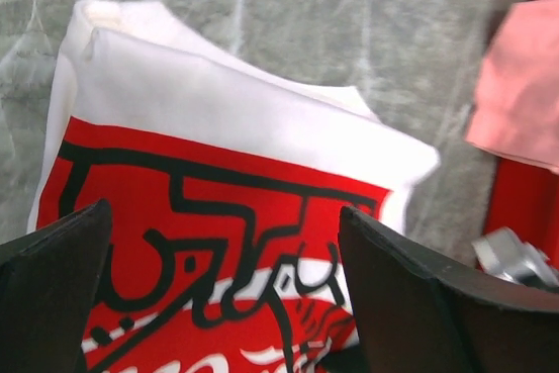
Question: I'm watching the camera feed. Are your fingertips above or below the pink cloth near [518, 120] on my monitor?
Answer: below

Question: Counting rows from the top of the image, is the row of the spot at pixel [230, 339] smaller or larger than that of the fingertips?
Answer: larger

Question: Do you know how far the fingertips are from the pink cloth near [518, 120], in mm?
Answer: about 356 millimeters

